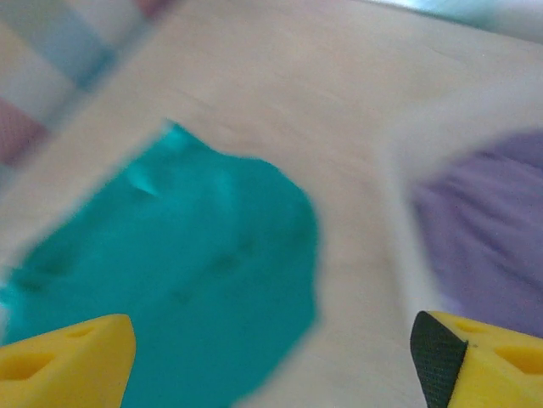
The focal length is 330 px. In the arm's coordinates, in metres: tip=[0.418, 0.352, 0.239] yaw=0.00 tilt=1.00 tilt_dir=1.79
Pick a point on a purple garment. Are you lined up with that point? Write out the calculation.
Purple garment: pixel (492, 221)
Where the gripper would land if lowered vertically: (355, 368)
Offset right in the image ~ 0.127 m
Offset up in the image ~ 0.108 m
Image right, in the arm's axes = (cos(yaw), sin(yaw)) = (cos(0.00), sin(0.00)) = (1.000, 0.000)
Image up, in the arm's axes = (-sin(yaw), cos(yaw)) = (0.000, 1.000)
Move = offset right * image right + offset up * image up = 0.127 * (1.000, 0.000) + 0.108 * (0.000, 1.000) = (0.127, 0.108) m
Goal = tip + move = (0.418, 0.352) + (0.127, 0.108) = (0.545, 0.460) m
Length of the move = sqrt(0.127**2 + 0.108**2) = 0.167 m
Lined up (within 0.02 m)? 0.167 >= 0.02, so no
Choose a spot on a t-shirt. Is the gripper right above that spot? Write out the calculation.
T-shirt: pixel (187, 272)
Where the gripper would land if lowered vertically: (355, 368)
Offset right in the image ~ -0.151 m
Offset up in the image ~ 0.090 m
Image right, in the arm's axes = (cos(yaw), sin(yaw)) = (cos(0.00), sin(0.00)) = (1.000, 0.000)
Image up, in the arm's axes = (-sin(yaw), cos(yaw)) = (0.000, 1.000)
Move = offset right * image right + offset up * image up = -0.151 * (1.000, 0.000) + 0.090 * (0.000, 1.000) = (-0.151, 0.090) m
Goal = tip + move = (0.418, 0.352) + (-0.151, 0.090) = (0.267, 0.442) m
Length of the move = sqrt((-0.151)**2 + 0.090**2) = 0.176 m
Lined up (within 0.02 m)? 0.176 >= 0.02, so no
